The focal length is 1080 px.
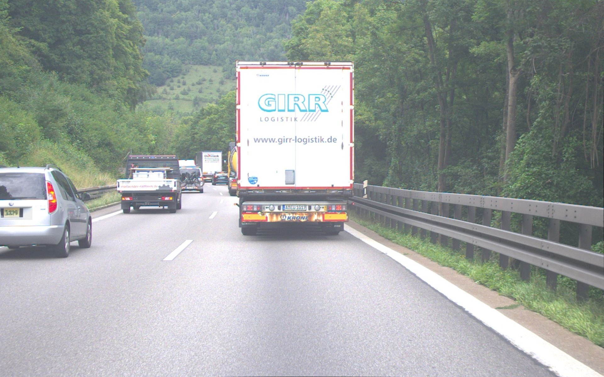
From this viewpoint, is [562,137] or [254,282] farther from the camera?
[562,137]

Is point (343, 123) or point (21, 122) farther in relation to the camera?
point (21, 122)

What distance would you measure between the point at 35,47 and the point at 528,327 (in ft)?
229

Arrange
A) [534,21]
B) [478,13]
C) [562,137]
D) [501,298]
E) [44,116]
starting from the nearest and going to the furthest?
[501,298] → [562,137] → [534,21] → [478,13] → [44,116]

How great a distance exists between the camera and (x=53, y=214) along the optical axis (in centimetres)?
1750

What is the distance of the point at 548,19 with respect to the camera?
28456 millimetres

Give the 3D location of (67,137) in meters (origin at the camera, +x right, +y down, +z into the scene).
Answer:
(-13.34, -2.70, 61.93)

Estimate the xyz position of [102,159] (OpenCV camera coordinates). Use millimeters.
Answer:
(-11602, -1481, 63243)

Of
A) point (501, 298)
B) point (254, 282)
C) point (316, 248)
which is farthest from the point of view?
point (316, 248)

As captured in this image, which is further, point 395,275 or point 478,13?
point 478,13

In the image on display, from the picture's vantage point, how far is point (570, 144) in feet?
93.4

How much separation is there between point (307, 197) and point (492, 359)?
59.1 ft

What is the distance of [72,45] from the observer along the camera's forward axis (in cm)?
7976

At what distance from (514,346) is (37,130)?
151 ft

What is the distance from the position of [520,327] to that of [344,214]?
12.8 metres

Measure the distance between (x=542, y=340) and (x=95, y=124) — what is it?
60.4 m

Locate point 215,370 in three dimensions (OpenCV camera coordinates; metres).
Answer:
(-0.64, 1.39, 8.11)

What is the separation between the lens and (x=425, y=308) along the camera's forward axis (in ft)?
38.3

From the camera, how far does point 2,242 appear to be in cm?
1729

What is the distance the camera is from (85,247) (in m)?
20.4

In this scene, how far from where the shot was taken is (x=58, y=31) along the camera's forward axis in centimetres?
7912

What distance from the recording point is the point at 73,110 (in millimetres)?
60358

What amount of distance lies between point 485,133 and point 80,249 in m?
26.7
